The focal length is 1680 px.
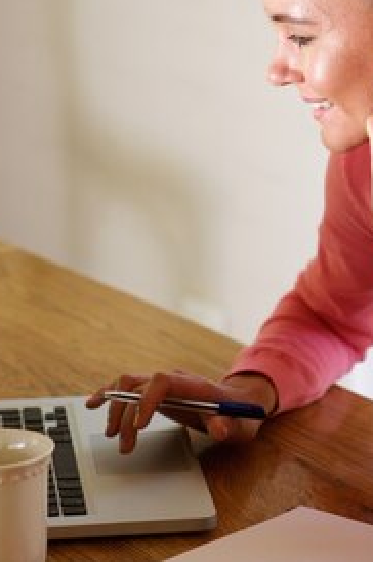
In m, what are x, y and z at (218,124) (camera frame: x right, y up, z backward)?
(0.06, 0.28, -3.01)

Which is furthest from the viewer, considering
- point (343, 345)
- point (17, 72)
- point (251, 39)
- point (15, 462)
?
point (17, 72)

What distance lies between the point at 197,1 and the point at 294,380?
1.61 m

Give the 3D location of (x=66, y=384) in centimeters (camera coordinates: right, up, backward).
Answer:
(-11, -9, -154)

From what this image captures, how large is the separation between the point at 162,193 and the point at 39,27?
0.51 meters

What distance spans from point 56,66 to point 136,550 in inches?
93.7

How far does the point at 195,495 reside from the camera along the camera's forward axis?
4.08ft

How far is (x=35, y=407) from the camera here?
1.44 m

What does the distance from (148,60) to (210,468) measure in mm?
1930

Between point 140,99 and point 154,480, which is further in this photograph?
point 140,99

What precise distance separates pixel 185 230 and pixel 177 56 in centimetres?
33

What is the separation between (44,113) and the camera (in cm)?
354

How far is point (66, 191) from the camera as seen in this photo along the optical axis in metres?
3.54

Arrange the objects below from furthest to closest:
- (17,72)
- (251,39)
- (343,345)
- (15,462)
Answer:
(17,72), (251,39), (343,345), (15,462)

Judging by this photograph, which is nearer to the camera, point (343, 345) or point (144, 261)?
point (343, 345)

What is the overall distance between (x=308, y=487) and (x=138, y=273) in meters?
2.07

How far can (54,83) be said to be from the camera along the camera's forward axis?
11.4ft

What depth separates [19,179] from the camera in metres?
3.68

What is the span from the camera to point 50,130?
3.54 m

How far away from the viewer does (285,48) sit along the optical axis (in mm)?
1371

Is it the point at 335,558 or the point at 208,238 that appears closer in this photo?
the point at 335,558

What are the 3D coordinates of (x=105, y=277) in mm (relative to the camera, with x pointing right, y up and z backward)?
(-166, 6, -3439)

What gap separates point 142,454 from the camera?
1338 millimetres
